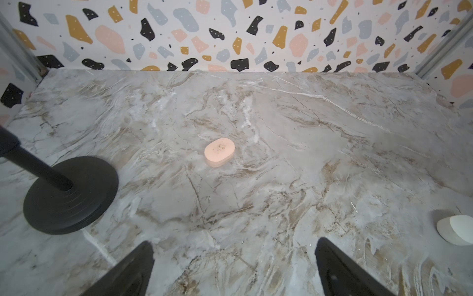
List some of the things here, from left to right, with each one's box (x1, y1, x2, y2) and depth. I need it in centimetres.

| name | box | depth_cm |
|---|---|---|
| black round stand | [0, 128, 118, 235] | 23.8 |
| pink soap bar | [204, 138, 235, 167] | 29.3 |

